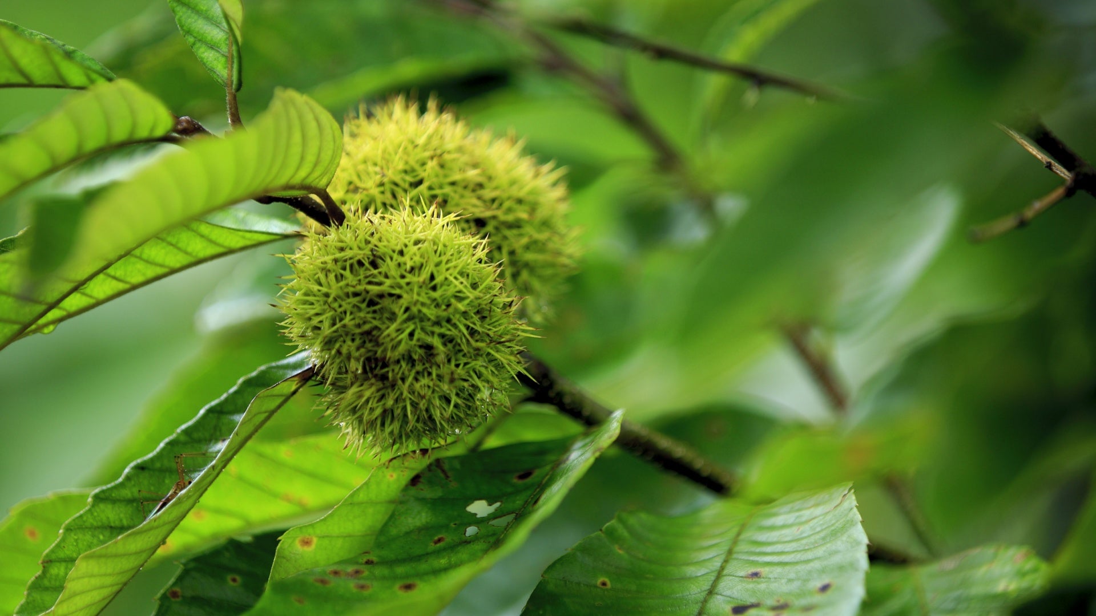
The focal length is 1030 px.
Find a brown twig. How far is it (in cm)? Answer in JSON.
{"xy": [690, 57], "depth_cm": 29.2}
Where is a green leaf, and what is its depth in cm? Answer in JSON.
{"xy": [430, 530], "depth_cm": 21.0}
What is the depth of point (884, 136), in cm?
17.0
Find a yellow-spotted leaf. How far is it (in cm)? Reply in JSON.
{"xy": [717, 561], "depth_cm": 20.9}
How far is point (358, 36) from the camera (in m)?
0.34
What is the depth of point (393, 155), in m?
0.23
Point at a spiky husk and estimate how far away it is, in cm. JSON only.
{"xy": [464, 189], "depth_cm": 23.8}
